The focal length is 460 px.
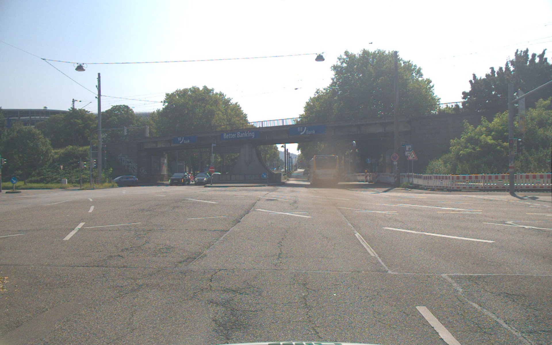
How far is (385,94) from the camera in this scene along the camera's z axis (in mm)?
79519

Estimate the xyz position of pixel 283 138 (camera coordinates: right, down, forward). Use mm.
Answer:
(324, -3634, 56712)

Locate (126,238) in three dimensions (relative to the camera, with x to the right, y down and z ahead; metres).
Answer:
(-3.41, 1.46, 10.30)

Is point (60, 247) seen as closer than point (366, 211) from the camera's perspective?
Yes

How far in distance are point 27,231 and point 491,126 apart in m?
35.3

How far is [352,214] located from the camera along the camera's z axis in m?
15.3

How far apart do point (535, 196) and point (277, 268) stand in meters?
21.0

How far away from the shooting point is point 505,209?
16.8m

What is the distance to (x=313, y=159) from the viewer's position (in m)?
46.7

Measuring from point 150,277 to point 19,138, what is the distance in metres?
68.9

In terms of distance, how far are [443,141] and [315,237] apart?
36505 millimetres

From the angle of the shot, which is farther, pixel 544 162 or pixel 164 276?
pixel 544 162

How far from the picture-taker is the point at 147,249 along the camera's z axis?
29.6 ft

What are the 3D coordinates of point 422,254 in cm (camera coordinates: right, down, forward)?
(259, 148, 848)

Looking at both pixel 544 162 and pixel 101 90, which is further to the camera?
pixel 101 90

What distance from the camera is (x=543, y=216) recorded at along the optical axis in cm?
1467

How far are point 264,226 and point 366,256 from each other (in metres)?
4.45

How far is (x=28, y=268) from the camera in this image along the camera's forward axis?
7254 mm

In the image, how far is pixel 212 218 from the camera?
552 inches

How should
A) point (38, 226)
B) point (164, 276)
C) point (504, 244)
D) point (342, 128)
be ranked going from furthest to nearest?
point (342, 128), point (38, 226), point (504, 244), point (164, 276)

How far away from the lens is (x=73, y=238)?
10.1 m

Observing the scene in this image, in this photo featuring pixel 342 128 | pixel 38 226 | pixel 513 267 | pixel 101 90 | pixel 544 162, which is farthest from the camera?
pixel 101 90

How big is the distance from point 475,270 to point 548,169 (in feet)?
90.7
